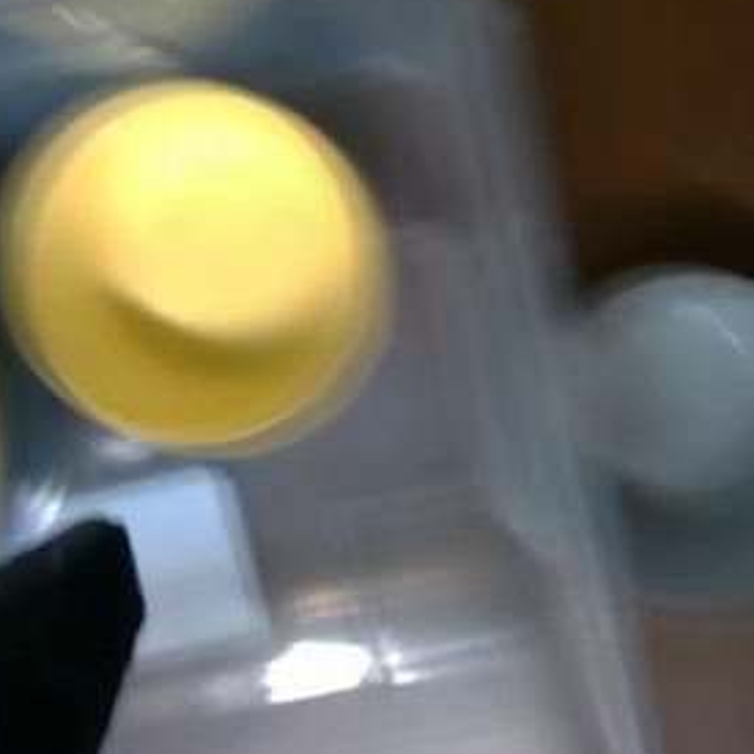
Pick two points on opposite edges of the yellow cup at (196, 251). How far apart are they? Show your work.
Actual size ≈ 12.0 cm
Opposite edges: (150, 436), (237, 88)
Size in the image = √((237 − 150)² + (436 − 88)²) = 359 px
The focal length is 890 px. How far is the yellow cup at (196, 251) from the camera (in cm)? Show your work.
Depth = focal length × actual size / size in the image = 890 × 12.0 / 359 = 29.7 cm
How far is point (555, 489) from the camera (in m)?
0.359
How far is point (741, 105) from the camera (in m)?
0.350
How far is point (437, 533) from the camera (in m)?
0.359
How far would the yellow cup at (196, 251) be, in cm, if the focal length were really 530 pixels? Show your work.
Depth = focal length × actual size / size in the image = 530 × 12.0 / 359 = 17.7 cm
